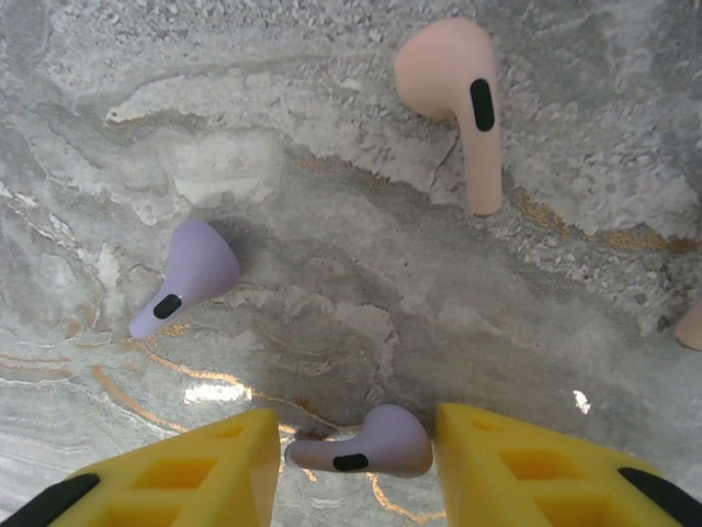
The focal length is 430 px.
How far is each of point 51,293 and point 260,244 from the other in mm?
55

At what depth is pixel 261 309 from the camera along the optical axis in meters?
0.094

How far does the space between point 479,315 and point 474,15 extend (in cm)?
5.6

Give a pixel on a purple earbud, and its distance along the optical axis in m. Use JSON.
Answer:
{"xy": [368, 444], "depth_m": 0.084}

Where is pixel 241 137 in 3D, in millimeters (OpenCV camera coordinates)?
(-22, -25, 86)

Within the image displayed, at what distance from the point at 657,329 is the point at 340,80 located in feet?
0.254

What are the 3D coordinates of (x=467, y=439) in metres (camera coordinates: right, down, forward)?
(0.020, 0.031, 0.074)

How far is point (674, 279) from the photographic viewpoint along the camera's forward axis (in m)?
0.080

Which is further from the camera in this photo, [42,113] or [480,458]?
[42,113]

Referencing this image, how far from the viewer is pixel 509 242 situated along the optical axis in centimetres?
8.3

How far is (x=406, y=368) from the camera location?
0.092 m

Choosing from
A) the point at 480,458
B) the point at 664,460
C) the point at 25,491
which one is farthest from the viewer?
the point at 25,491

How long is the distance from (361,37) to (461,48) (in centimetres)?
2.2

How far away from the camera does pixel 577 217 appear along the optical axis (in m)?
0.080

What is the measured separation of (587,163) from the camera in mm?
77

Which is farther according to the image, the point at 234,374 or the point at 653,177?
the point at 234,374

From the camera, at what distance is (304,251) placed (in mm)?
90

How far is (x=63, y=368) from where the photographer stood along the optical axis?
10.7 cm
